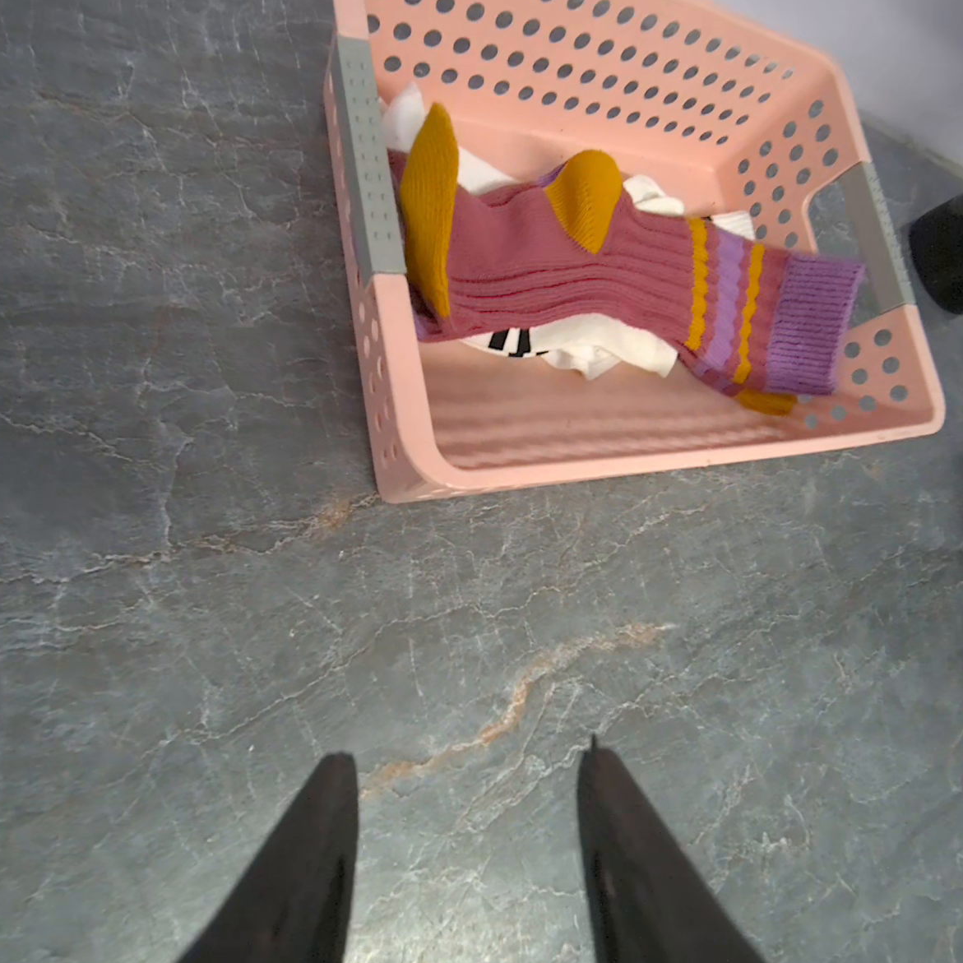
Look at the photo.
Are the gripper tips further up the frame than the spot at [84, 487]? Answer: No.
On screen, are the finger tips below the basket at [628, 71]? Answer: Yes.
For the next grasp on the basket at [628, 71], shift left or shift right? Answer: Right, judging by the image.
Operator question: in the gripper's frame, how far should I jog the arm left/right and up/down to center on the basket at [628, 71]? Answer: The gripper should go 3.6 inches right and 5.2 inches up.
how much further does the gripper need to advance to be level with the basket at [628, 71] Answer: Approximately 11.5 inches.
